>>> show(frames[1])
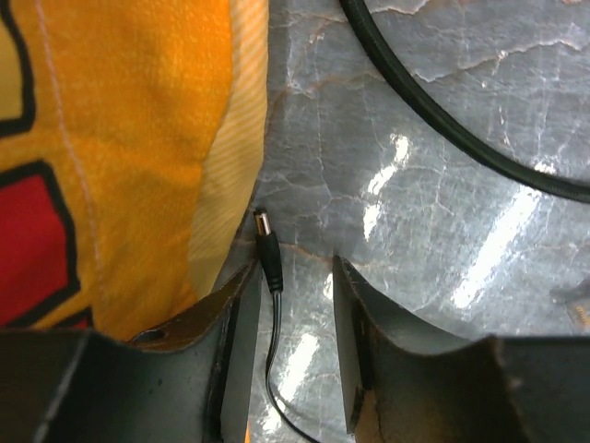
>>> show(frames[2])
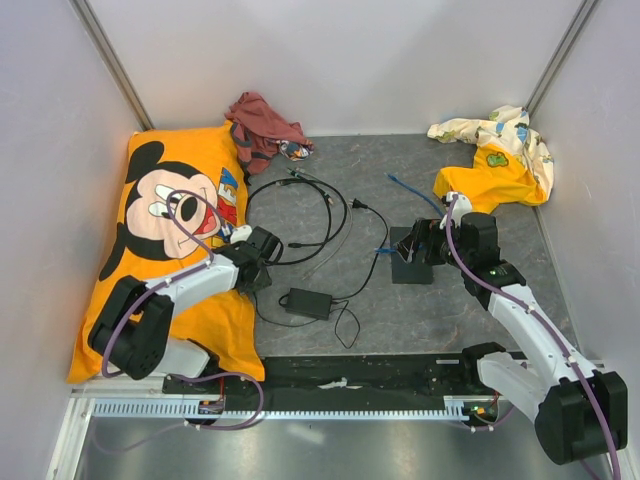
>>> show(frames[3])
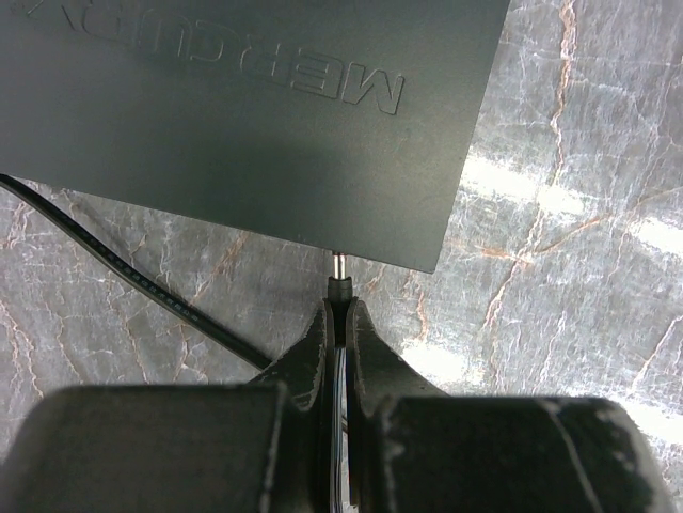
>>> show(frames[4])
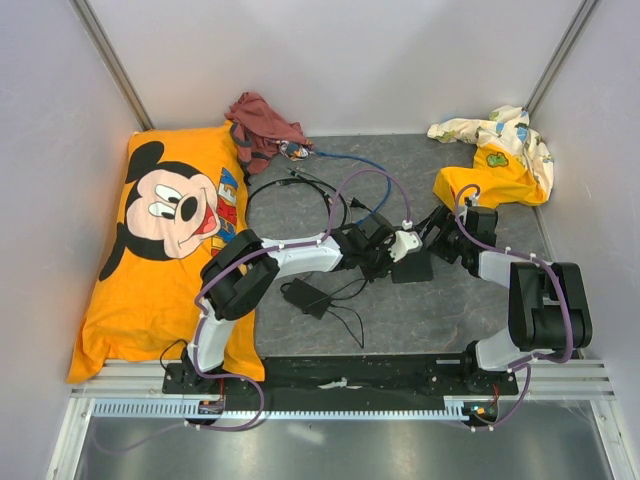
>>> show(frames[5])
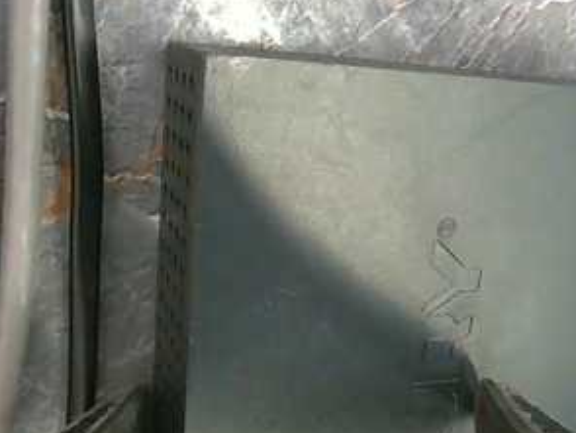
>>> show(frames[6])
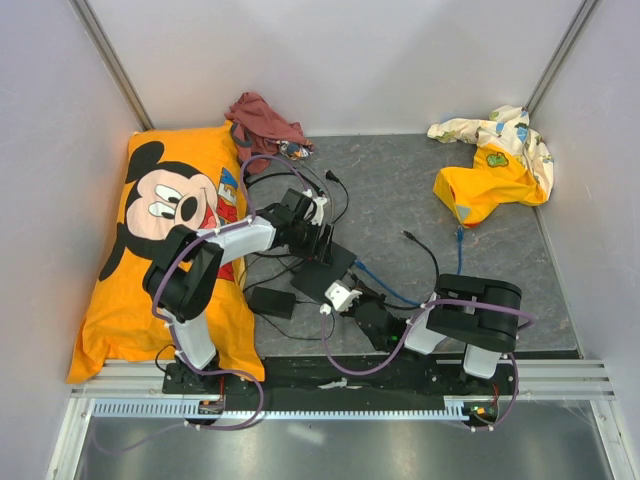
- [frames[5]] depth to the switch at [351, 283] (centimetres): 13
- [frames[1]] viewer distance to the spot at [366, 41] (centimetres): 12
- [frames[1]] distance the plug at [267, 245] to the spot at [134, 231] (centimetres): 7
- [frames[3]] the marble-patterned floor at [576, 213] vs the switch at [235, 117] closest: switch
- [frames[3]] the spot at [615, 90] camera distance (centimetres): 15
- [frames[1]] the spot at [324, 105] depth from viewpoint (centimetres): 13
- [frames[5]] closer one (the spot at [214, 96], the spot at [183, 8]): spot at [214, 96]
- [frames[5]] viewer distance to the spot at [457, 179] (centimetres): 13
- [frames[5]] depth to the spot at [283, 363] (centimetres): 13
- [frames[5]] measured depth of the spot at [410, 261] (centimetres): 13
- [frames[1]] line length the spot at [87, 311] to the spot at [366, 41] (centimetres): 11
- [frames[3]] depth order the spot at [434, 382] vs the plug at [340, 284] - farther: spot at [434, 382]
